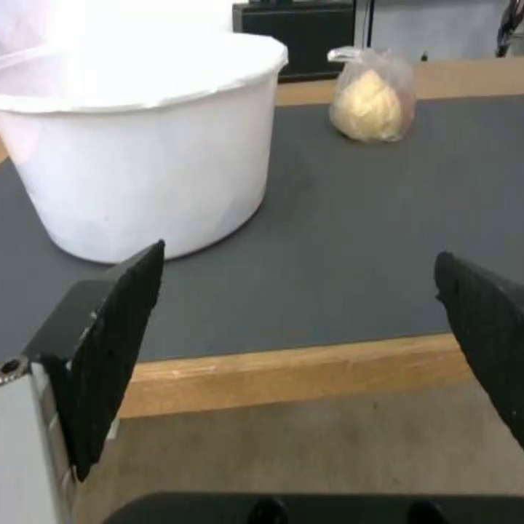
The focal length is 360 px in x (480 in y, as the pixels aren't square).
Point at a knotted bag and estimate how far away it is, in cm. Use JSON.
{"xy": [370, 101], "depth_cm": 38.1}
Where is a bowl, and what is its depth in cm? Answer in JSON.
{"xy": [133, 146], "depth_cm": 19.4}
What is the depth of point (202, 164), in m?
0.22
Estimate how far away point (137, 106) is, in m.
0.18
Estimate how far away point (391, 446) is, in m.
1.03
